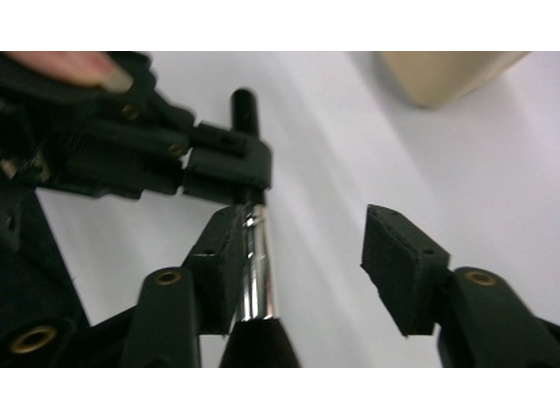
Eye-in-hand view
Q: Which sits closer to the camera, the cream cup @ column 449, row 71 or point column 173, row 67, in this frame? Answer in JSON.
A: {"value": "cream cup @ column 449, row 71"}
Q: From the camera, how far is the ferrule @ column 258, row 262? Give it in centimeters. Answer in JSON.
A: {"value_cm": 11.5}
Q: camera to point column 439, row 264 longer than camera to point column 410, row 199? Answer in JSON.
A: {"value": false}
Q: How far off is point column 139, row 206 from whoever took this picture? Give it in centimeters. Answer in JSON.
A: {"value_cm": 21.8}
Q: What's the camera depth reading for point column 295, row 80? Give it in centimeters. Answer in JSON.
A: {"value_cm": 22.6}
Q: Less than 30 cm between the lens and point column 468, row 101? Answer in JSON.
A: {"value": true}
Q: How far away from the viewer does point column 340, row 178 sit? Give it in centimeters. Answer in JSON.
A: {"value_cm": 21.5}
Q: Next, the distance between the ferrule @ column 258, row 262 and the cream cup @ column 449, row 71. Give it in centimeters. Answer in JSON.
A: {"value_cm": 15.7}
